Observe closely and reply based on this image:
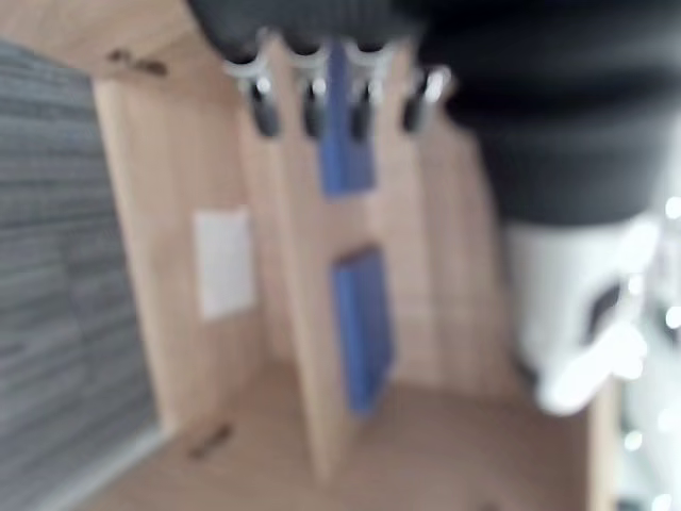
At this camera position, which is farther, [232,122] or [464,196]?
[232,122]

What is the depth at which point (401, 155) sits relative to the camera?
2.258 ft

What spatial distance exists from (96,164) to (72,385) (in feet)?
1.403

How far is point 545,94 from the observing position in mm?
50

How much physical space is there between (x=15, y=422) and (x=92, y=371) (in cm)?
13.4

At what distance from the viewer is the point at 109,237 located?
66.7 centimetres

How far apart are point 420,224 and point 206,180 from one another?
0.476 metres

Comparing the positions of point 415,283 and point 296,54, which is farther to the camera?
point 415,283

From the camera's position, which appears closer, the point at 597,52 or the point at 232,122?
the point at 597,52

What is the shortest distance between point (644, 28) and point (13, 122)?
765 mm

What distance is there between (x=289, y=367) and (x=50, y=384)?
45.7cm

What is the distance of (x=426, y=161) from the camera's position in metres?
0.667

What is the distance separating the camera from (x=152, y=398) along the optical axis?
74.3 centimetres

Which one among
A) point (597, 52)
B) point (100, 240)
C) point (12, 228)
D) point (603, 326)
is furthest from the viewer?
point (100, 240)

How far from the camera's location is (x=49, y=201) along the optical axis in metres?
0.572

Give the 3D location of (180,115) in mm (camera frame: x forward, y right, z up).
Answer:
(677, -342, 327)

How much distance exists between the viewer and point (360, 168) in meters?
0.647

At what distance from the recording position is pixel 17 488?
57.2 cm

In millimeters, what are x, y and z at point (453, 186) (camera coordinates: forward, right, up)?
(641, 203, 172)

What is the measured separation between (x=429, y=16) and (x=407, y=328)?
0.704 meters

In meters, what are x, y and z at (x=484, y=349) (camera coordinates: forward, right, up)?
(0.657, 0.269, -0.146)

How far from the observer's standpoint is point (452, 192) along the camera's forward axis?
0.644 meters

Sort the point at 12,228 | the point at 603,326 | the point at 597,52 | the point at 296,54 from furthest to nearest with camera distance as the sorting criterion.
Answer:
1. the point at 12,228
2. the point at 296,54
3. the point at 603,326
4. the point at 597,52
